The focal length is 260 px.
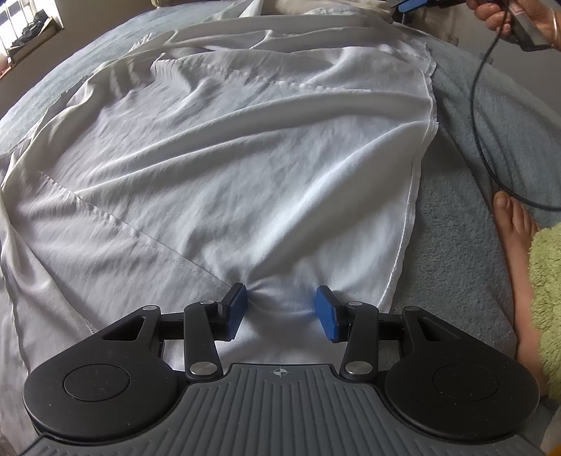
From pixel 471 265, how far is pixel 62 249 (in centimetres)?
32.4

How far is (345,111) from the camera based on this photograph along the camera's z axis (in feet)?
0.744

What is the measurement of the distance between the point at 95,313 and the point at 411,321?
187 millimetres

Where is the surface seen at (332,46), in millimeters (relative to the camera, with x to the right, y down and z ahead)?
(71, -261, 300)

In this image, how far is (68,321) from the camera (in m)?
0.139

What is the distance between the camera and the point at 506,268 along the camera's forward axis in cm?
15.1

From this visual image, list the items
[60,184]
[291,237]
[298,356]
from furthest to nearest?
[60,184] > [291,237] > [298,356]

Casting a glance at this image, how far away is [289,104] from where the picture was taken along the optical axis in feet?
0.773

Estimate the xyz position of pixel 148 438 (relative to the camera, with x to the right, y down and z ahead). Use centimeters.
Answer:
(-2.7, 4.2, 3.6)

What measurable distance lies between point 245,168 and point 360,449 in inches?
7.49

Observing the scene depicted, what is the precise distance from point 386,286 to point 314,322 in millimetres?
50

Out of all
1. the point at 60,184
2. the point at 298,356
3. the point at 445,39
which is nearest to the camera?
the point at 298,356

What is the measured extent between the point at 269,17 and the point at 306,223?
0.354 m

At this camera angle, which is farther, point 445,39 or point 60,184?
point 445,39

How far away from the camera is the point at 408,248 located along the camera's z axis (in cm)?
16.2

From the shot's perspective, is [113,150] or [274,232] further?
[113,150]

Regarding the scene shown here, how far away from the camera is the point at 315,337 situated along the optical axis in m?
0.139

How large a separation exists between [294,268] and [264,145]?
10.8 centimetres

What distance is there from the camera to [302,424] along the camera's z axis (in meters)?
0.045

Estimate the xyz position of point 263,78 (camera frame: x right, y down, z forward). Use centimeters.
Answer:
(-2.1, -17.6, 26.5)

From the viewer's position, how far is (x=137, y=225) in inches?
6.93

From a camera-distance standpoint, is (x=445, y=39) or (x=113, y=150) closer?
(x=113, y=150)

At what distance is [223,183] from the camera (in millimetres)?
191
